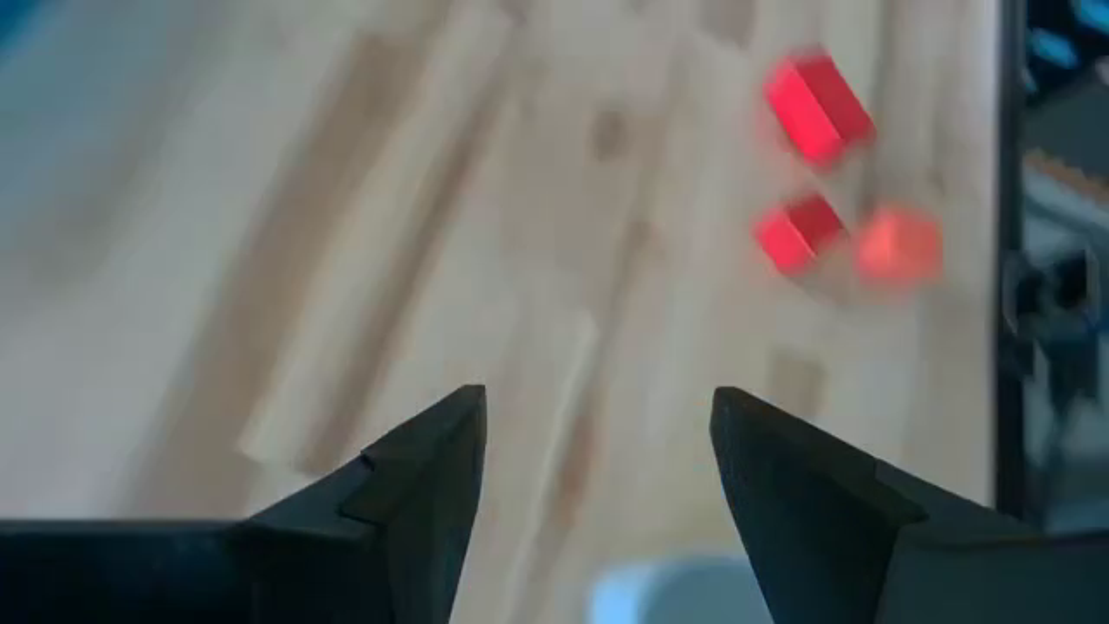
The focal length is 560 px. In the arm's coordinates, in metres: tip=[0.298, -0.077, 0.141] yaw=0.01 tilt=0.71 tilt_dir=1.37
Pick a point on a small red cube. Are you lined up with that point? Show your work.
Small red cube: pixel (799, 227)
Spot straight below the gripper: (519, 475)
Error right in the picture ≈ 0.139 m
Error up in the picture ≈ 0.123 m
Picture right, in the arm's axes = (cos(yaw), sin(yaw)) = (cos(0.01), sin(0.01)) = (1.000, 0.010)
Picture up, in the arm's axes = (-sin(yaw), cos(yaw)) = (-0.010, 1.000)
Move = error right · picture right + error up · picture up = 0.139 · (1.000, 0.010) + 0.123 · (-0.010, 1.000) = (0.138, 0.124) m
Goal = tip + move = (0.298, -0.077) + (0.138, 0.124) = (0.436, 0.047) m
Distance to move = √(0.138² + 0.124²) = 0.186 m
Lined up (within 0.02 m)? 0.186 ≥ 0.02, so no
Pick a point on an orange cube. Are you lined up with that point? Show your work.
Orange cube: pixel (898, 252)
Spot straight below the gripper: (519, 475)
Error right in the picture ≈ 0.196 m
Error up in the picture ≈ 0.115 m
Picture right, in the arm's axes = (cos(yaw), sin(yaw)) = (cos(0.01), sin(0.01)) = (1.000, 0.010)
Picture up, in the arm's axes = (-sin(yaw), cos(yaw)) = (-0.010, 1.000)
Move = error right · picture right + error up · picture up = 0.196 · (1.000, 0.010) + 0.115 · (-0.010, 1.000) = (0.195, 0.117) m
Goal = tip + move = (0.298, -0.077) + (0.195, 0.117) = (0.493, 0.040) m
Distance to move = √(0.195² + 0.117²) = 0.227 m
Lined up (within 0.02 m)? 0.227 ≥ 0.02, so no
